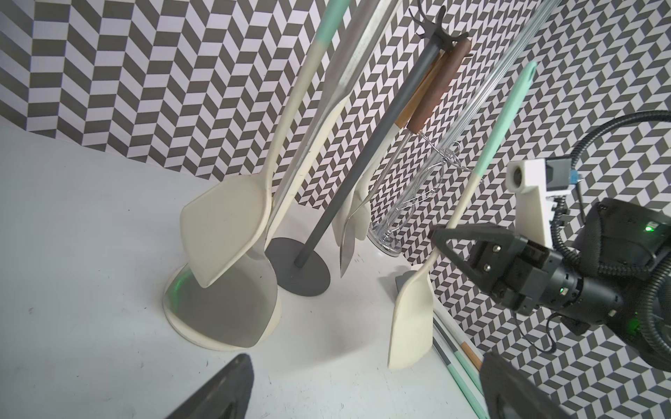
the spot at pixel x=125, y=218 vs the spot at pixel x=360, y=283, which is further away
spot at pixel x=360, y=283
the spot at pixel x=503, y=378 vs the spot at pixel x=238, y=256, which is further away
spot at pixel x=238, y=256
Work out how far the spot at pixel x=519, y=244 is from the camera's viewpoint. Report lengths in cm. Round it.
24
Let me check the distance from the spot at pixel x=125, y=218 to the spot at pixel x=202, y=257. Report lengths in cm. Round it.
20
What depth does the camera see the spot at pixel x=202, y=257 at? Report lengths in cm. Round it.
21
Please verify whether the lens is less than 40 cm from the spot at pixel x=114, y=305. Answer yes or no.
Yes
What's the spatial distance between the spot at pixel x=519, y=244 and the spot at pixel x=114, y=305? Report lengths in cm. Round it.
41
